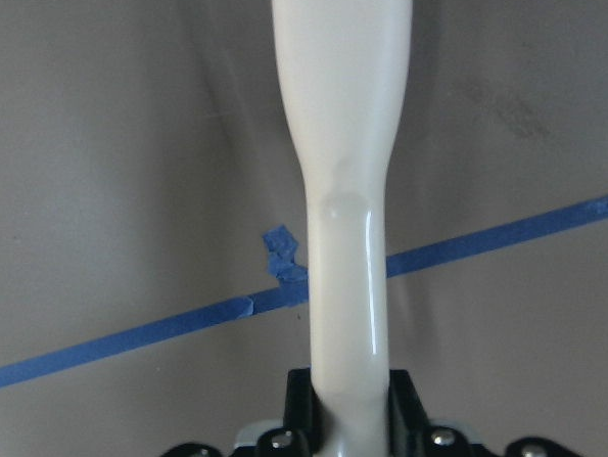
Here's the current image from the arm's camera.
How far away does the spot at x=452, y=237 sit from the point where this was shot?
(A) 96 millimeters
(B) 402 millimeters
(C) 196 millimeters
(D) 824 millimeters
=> C
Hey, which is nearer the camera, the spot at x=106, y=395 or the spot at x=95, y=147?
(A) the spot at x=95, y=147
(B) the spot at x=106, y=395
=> A
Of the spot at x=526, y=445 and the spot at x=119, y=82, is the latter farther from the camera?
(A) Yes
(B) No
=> A
